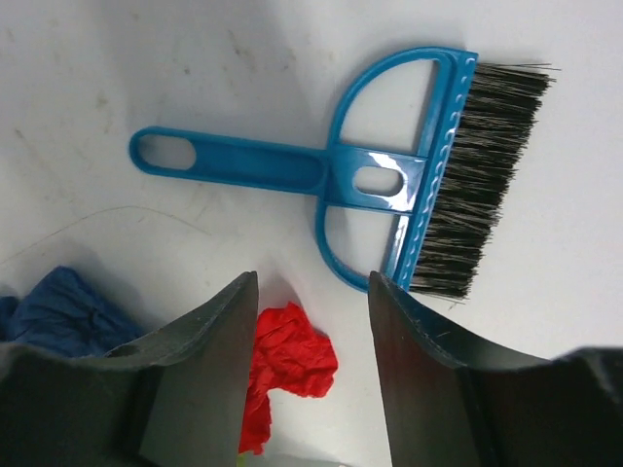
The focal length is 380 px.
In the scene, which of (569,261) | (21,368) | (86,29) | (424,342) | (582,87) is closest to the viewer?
(21,368)

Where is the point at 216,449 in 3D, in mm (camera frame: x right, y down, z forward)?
(-23, 51, 88)

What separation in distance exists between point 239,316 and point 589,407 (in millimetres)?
92

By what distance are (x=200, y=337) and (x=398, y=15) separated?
136mm

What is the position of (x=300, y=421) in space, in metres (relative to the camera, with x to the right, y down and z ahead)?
(-0.007, 0.112, 0.223)

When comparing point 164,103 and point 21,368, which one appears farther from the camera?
point 164,103

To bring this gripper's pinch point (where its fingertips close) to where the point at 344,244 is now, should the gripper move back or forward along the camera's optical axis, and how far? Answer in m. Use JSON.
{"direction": "forward", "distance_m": 0.030}

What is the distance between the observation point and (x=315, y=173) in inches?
6.46

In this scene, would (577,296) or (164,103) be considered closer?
(164,103)

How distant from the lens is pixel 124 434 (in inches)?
2.08

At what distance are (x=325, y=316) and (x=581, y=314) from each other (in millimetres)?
143

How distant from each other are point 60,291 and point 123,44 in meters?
0.110

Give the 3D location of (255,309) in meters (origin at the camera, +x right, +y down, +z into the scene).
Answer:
(-0.021, 0.028, 0.139)

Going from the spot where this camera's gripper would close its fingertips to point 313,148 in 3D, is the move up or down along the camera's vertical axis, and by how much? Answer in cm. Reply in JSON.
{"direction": "up", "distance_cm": 5.2}

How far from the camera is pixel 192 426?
0.236 feet

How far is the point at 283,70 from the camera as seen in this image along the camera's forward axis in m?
0.150

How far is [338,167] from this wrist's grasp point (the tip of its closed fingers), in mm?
48

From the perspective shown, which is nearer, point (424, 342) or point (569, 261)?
point (424, 342)

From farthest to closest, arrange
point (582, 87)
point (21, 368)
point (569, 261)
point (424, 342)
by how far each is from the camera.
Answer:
point (569, 261)
point (582, 87)
point (424, 342)
point (21, 368)

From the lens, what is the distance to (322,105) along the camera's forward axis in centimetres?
15.6

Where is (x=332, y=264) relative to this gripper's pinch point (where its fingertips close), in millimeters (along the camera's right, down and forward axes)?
(10, -2, 31)

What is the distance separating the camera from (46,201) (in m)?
0.162

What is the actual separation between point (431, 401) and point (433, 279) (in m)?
0.128

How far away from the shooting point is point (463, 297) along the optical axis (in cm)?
19.6

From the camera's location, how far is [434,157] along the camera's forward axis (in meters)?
0.162

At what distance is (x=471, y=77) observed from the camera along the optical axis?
15.0 centimetres

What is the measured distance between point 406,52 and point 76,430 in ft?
0.498
